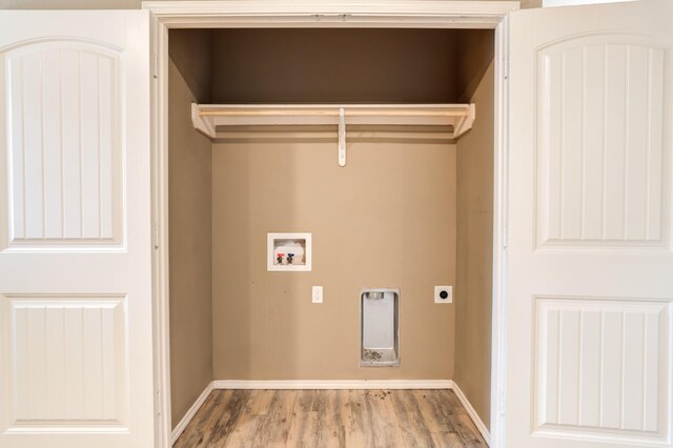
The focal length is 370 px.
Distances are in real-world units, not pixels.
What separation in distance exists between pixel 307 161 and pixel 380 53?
34.7 inches

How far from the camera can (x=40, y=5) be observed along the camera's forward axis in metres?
1.66

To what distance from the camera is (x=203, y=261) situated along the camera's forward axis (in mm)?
2312

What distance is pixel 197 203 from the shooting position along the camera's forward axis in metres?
2.21

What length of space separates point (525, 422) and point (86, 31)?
2489 mm

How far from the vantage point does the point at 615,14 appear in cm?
150

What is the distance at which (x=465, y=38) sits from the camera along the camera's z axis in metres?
2.32

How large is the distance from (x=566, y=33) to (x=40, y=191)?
229 centimetres

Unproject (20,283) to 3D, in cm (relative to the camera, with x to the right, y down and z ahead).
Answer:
(-134, 25, 156)

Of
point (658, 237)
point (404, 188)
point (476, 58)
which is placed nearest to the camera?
point (658, 237)

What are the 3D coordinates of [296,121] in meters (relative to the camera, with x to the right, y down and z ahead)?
(-0.26, -0.66, 2.39)

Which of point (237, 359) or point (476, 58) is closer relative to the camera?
point (476, 58)

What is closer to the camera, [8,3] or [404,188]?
[8,3]

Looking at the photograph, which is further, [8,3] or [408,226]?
[408,226]

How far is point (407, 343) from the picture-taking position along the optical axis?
2488 millimetres

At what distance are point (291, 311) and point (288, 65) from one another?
165cm

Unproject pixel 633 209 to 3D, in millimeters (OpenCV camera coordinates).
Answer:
(1214, -58, 1508)

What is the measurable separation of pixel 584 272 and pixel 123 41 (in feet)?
7.07

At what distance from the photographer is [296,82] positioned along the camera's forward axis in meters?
2.47

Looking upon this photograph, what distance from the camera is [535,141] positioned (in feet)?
5.09

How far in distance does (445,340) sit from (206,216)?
5.83 ft

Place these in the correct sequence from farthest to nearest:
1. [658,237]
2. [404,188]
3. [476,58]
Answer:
[404,188], [476,58], [658,237]

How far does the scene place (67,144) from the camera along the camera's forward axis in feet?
5.10
